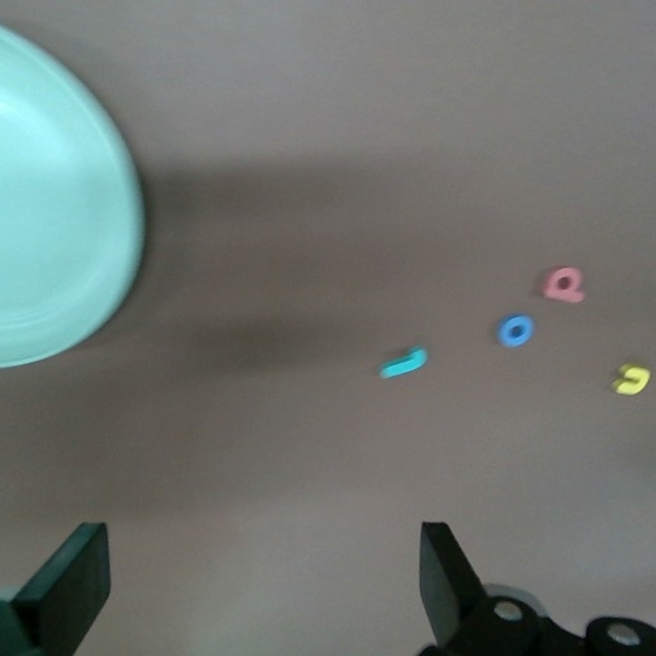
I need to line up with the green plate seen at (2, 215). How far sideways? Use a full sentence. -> The lateral move that lines the hand up with the green plate seen at (2, 215) is 16.9 cm to the left.
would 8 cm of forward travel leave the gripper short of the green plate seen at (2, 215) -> Yes
